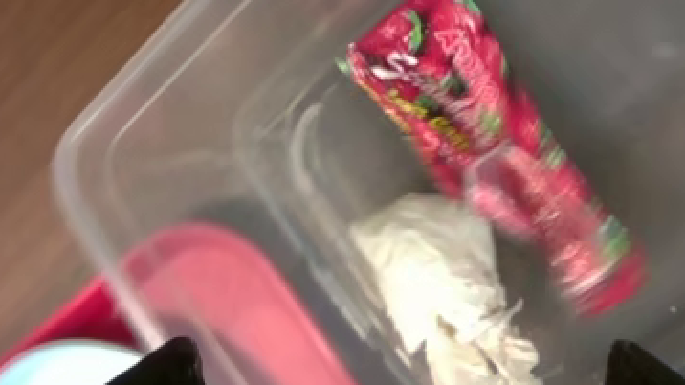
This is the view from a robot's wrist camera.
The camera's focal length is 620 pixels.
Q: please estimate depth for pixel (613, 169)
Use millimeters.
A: 226 mm
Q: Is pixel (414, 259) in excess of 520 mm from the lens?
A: no
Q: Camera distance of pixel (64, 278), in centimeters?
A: 33.7 cm
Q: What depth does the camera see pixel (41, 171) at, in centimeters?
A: 33.3 cm
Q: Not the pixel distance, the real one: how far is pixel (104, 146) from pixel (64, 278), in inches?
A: 7.0 in
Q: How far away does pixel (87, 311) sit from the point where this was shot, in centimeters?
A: 31.6 cm
